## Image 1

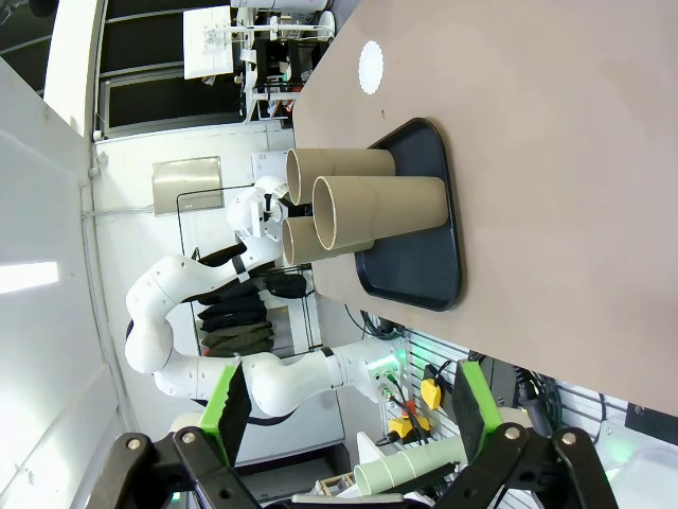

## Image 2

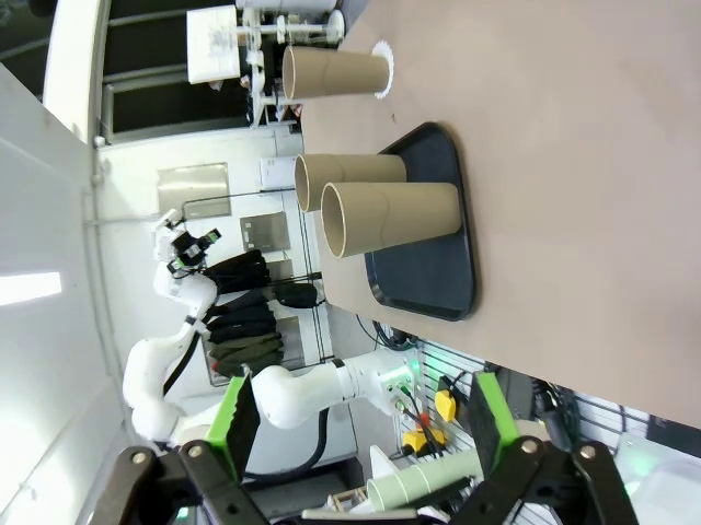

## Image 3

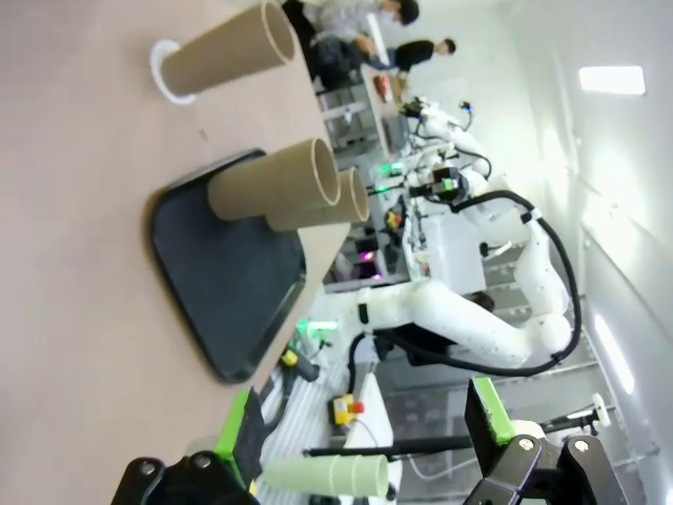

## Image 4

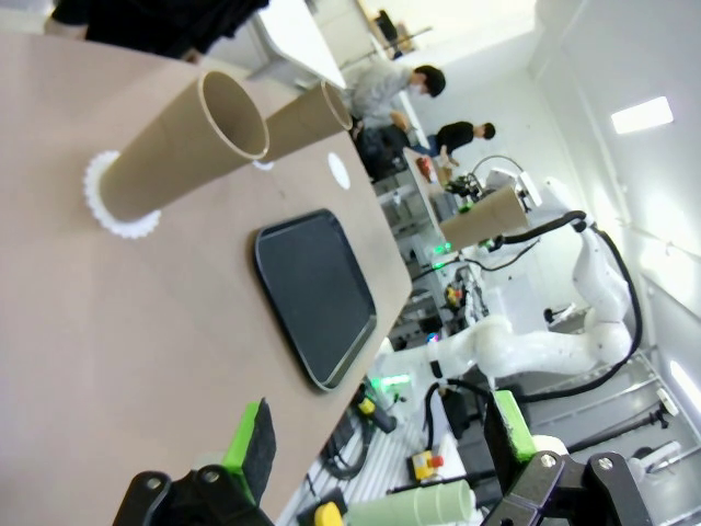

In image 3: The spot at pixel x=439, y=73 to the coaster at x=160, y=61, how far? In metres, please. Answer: Approx. 4.9 m.
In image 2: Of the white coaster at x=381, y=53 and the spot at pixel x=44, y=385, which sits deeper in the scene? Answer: The spot at pixel x=44, y=385.
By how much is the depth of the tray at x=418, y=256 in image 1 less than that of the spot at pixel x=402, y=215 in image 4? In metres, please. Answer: 2.7 m.
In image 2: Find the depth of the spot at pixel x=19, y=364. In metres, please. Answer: Approx. 1.8 m.
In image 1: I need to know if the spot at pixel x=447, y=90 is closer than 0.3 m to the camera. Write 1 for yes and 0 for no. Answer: 0
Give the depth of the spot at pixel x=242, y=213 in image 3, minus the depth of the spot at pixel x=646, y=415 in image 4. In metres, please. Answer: -2.5 m.
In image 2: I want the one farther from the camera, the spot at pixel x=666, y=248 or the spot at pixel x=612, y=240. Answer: The spot at pixel x=612, y=240.
